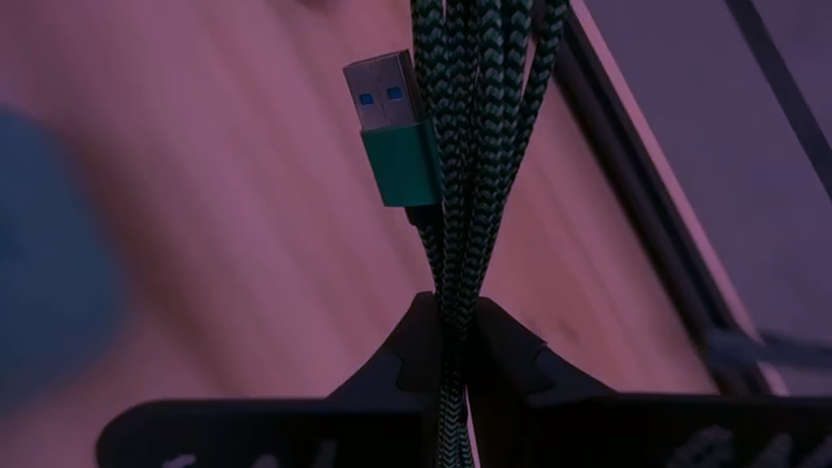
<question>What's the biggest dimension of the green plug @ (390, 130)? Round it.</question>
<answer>3cm</answer>
